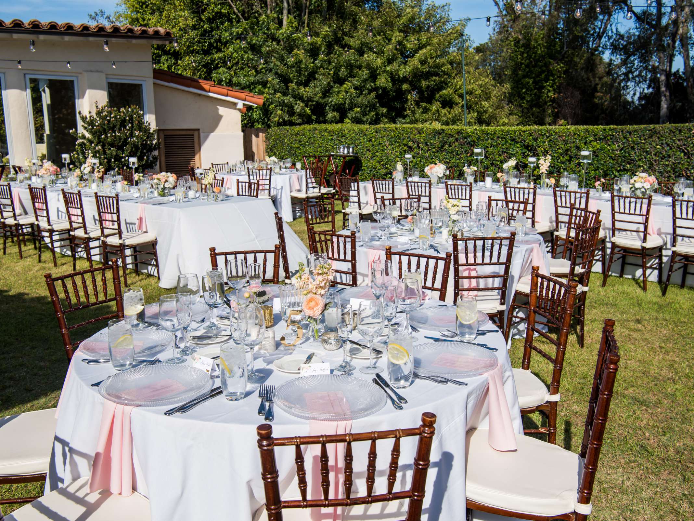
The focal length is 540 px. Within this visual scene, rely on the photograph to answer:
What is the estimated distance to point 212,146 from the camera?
15822 mm

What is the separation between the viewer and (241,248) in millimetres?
6915

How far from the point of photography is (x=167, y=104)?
14803 millimetres

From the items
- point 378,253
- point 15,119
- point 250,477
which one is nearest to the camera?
point 250,477

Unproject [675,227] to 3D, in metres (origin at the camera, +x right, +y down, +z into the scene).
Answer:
(3.80, -0.38, 6.24)

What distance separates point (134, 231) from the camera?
7.34 metres

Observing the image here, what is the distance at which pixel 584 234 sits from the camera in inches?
209

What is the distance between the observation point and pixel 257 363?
7.88ft

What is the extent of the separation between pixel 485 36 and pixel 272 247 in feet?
106

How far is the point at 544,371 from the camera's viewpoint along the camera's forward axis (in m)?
4.43

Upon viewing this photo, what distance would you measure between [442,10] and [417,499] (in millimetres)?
22631

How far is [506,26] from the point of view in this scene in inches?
1003

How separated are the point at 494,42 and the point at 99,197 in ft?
106

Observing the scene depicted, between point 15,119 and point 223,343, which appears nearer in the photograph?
point 223,343

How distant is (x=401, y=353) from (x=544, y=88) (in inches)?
939

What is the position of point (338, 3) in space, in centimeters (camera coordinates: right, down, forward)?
(-36, -1044, 2212)

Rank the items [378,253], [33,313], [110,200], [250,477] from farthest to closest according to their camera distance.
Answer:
[110,200], [33,313], [378,253], [250,477]

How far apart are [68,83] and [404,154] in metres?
7.89

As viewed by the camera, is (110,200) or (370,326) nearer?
(370,326)

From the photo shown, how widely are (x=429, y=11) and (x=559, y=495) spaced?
20582 millimetres

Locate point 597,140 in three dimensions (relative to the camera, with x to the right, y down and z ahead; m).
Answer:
(4.96, -2.38, 10.69)

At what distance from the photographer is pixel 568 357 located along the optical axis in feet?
15.4

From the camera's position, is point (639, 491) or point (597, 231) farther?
point (597, 231)
